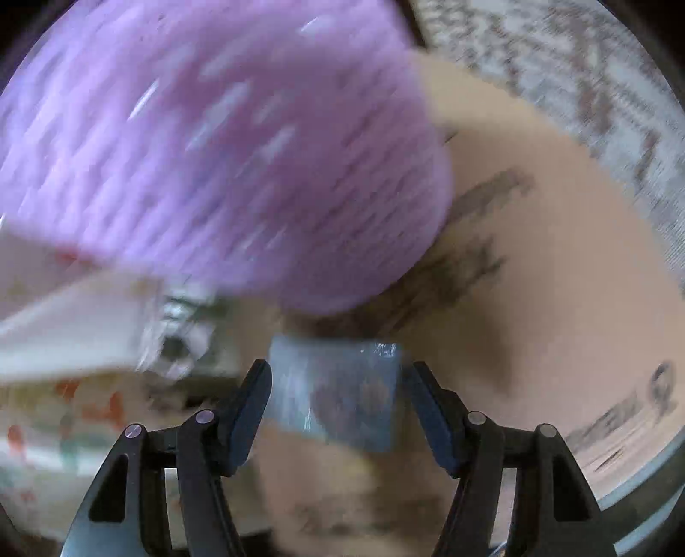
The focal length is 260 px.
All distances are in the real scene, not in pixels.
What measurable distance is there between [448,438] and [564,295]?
0.281 ft

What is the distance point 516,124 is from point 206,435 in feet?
0.751

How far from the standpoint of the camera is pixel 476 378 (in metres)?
0.103

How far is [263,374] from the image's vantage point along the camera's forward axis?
0.346ft

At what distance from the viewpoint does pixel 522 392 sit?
8.9 centimetres

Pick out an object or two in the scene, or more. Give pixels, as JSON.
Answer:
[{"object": "basket", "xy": [214, 150]}, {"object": "silver-blue wrapper", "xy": [338, 399]}]

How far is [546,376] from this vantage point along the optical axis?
0.276 feet

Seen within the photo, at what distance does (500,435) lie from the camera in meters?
0.059

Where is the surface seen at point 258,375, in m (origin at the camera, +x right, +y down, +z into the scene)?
(-0.033, 0.033, 0.102)

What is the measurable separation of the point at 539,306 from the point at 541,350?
0.066 ft

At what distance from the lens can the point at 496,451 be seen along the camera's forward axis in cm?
5.3

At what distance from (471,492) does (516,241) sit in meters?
0.114

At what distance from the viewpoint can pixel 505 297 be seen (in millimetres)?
105

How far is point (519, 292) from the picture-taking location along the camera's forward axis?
10.2cm

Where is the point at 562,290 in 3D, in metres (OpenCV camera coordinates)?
(0.104, -0.003, 0.089)
